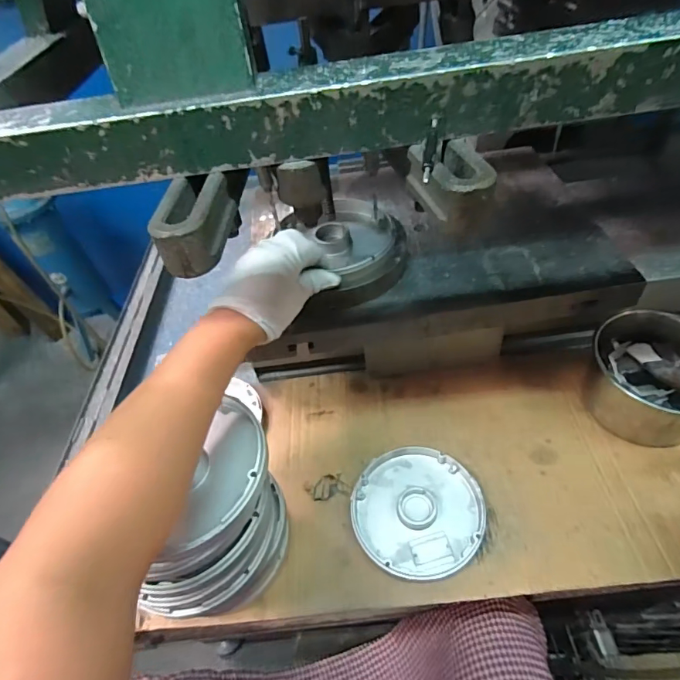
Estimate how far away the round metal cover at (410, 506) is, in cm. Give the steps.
Edge pixels: (349, 512), (487, 512)
Real size ≈ 15.1 cm
Size in pixels = 487 - 349 = 138 px
Focal length ≈ 440 px
Distance from the camera = focal length * real size / size in pixels = 440 * 15.1 / 138 = 48.1 cm
